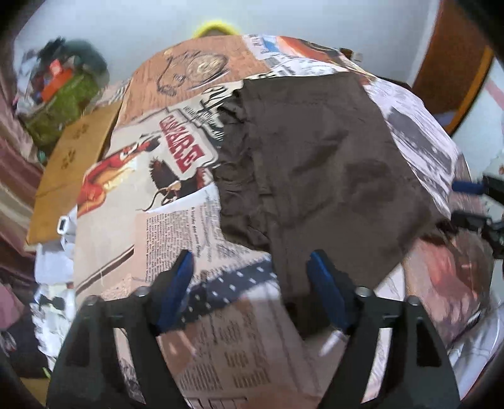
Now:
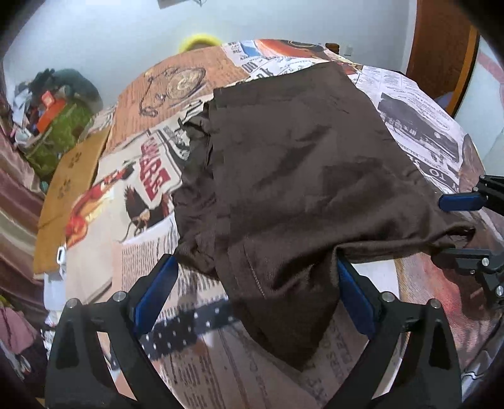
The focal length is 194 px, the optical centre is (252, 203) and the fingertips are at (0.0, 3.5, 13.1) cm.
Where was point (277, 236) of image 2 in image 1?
[315, 218]
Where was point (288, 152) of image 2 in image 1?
[316, 148]
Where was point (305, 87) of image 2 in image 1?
[329, 94]
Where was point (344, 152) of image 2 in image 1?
[361, 154]
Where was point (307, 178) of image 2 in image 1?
[334, 171]
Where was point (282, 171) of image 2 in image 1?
[313, 163]
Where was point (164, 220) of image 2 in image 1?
[198, 191]
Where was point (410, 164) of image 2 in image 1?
[410, 171]
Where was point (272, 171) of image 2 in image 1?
[305, 162]
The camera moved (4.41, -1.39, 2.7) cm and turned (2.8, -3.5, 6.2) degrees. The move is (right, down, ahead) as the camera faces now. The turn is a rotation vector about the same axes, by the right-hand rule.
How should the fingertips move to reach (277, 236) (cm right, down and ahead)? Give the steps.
In image 1: (315, 218)
Lens distortion: too large to triangulate
Estimated depth ≈ 11.2 cm
Right of the camera = (x − centre x) × depth / focal length = (277 − 252) × 11.2 / 194 = 1.4 cm
Down from the camera = (y − centre y) × depth / focal length = (236 − 203) × 11.2 / 194 = 1.9 cm
From the fingertips = (right, down, depth) − fingertips = (1.4, 1.9, 11.2) − (0.0, 3.5, 13.1) = (1.4, -1.6, -1.9) cm
If I closed now, would that point be between the fingertips? no
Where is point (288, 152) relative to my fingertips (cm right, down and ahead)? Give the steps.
In image 1: (316, 148)
Lens distortion: too large to triangulate
Estimated depth ≈ 17.6 cm
Right of the camera ≈ 3.4 cm
Down from the camera ≈ -4.8 cm
From the fingertips = (right, down, depth) − fingertips = (3.4, -4.8, 17.6) − (0.0, 3.5, 13.1) = (3.4, -8.3, 4.5) cm
If I closed now, would that point be between the fingertips? no
